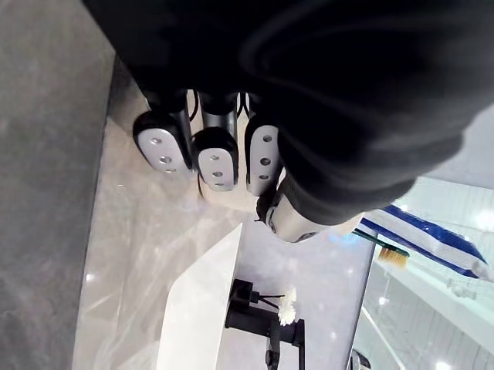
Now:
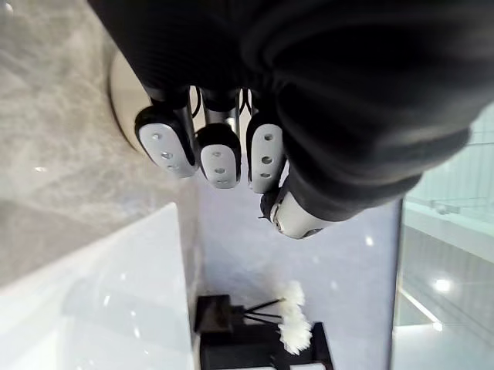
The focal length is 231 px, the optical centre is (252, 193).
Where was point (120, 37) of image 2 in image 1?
on the gripper
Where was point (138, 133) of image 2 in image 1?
on the gripper
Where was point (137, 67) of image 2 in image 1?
on the gripper
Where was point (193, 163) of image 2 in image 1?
on the gripper
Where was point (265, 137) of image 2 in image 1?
on the gripper
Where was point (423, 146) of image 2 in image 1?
on the gripper
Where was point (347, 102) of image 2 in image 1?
on the gripper
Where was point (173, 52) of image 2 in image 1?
on the gripper
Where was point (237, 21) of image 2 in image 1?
on the gripper
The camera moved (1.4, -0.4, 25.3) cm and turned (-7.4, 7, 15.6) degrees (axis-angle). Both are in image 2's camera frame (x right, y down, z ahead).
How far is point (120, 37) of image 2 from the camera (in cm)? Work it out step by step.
Match in image 1: it moves with the camera, so can't triangulate
Estimated depth ≈ 5.6 cm
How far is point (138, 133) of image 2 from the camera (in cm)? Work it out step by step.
Match in image 1: it moves with the camera, so can't triangulate
Estimated depth ≈ 9.0 cm
